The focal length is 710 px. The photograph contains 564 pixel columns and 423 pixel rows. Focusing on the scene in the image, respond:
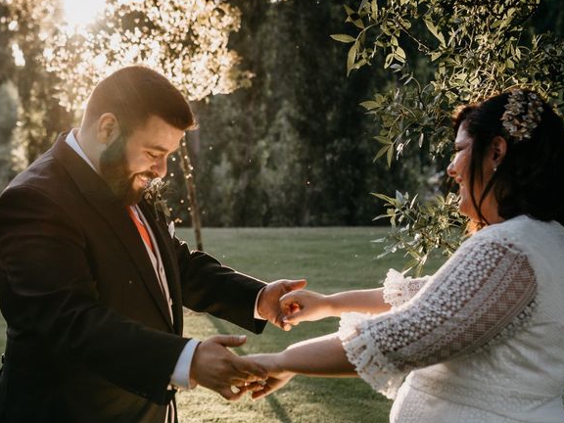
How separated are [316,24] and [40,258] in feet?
75.5

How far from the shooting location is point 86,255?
2720mm

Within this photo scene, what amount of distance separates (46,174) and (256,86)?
78.2 feet

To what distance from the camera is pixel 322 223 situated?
26.6m

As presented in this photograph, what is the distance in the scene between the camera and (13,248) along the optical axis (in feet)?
8.48

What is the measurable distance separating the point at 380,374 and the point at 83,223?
4.13 ft

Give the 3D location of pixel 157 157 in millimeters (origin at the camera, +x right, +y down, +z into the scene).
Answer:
(-545, -237, 3065)

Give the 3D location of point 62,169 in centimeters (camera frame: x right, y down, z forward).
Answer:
(-89, -17, 284)

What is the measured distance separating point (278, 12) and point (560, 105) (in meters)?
22.2

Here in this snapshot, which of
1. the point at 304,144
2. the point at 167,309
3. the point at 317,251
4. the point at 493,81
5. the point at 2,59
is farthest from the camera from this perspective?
the point at 2,59

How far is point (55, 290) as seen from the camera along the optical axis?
251 centimetres

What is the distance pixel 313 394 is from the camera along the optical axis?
24.4ft

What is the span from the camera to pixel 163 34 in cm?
791

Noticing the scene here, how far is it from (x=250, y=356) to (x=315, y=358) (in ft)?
1.14

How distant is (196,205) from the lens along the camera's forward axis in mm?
11961

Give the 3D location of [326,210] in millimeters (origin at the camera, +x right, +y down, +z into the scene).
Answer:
(1649, -51, 26379)

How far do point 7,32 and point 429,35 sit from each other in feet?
75.0

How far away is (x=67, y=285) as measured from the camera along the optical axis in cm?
253

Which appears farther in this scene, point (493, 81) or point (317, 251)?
point (317, 251)

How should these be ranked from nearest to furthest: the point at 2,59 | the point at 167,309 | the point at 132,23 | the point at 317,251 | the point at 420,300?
1. the point at 420,300
2. the point at 167,309
3. the point at 132,23
4. the point at 317,251
5. the point at 2,59

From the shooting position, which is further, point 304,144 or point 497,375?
point 304,144

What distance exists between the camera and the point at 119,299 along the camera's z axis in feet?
9.13

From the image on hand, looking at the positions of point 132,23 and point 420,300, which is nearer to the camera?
point 420,300
